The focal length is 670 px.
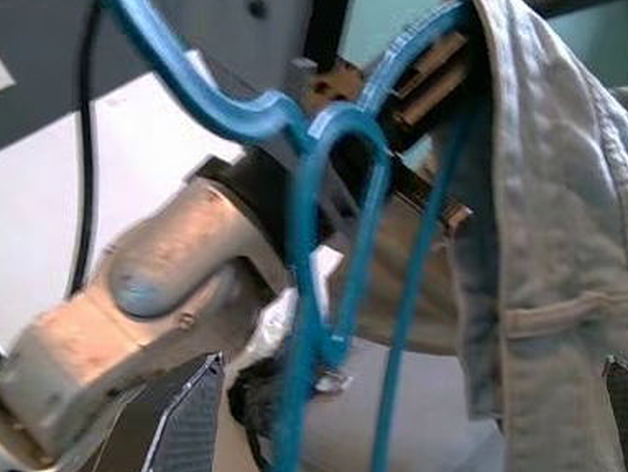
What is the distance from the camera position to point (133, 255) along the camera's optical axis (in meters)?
0.228

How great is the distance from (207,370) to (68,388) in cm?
14.0

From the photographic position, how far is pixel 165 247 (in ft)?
0.749

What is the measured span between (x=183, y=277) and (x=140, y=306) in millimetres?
17

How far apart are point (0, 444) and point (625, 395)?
0.700ft

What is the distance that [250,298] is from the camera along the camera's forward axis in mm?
243

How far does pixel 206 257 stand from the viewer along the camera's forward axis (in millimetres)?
231

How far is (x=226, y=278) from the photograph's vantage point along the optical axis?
236mm

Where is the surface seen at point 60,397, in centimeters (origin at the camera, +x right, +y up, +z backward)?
(-8.5, -5.4, -22.6)

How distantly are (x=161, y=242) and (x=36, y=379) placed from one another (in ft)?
0.207

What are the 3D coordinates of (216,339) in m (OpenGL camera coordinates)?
(-0.035, -0.038, -0.240)

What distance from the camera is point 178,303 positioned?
230mm

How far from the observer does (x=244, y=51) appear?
0.217m

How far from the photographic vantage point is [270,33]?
0.208m
